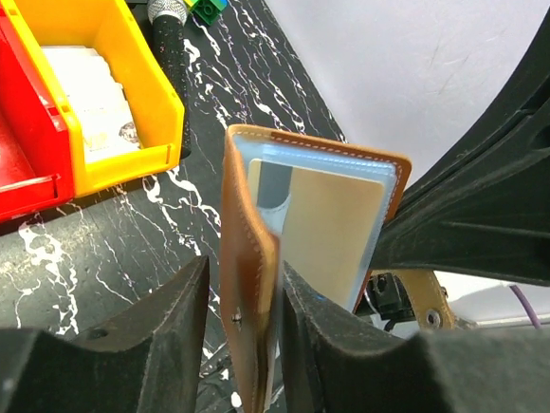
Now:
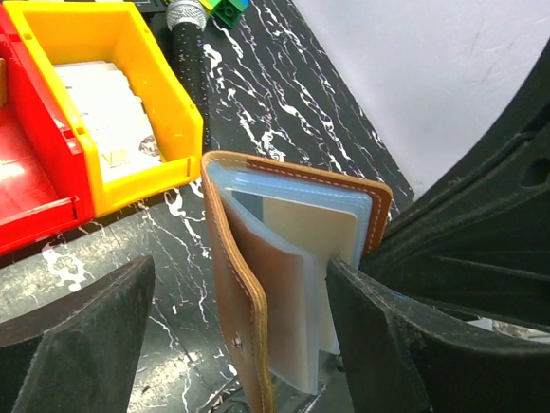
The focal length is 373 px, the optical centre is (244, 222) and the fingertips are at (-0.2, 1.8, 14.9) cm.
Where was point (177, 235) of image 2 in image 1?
[155, 221]
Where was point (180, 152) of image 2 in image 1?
[160, 139]
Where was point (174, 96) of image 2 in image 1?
[157, 83]
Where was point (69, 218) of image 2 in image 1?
[49, 197]
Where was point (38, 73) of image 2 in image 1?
[23, 49]
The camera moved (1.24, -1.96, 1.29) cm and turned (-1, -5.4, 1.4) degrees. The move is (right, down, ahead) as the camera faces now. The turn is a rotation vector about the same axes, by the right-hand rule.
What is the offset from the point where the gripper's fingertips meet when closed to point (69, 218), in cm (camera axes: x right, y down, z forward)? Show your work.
Match in image 1: (49, 197)
Lens distortion: small
With the camera's turn undone = (49, 197) rotated by (1, 5.4, -1.4) degrees = (91, 196)
Parallax in x = 91 - 69 = 22 px
Pixels from centre = 91 - 244 = -153 px
Depth = (focal length * move right - pixels from centre * move ahead) / parallax = (373 * 1.24 - (-153) * 1.29) / 22 = (462.52 - (-197.37)) / 22 = 659.89 / 22 = 30.0 cm
Right of the camera = (x - centre x) * depth / focal length = (69 - 244) * 30.0 / 373 = -14.1 cm
Down from the camera = (y - centre y) * depth / focal length = (218 - 222) * 30.0 / 373 = -0.3 cm
From the fingertips = (right, down, depth) - fingertips = (-14.1, -0.3, 30.0) - (-0.2, 1.8, 14.9) = (-13.9, -2.1, 15.1) cm
If I closed now, would that point be between the fingertips? no
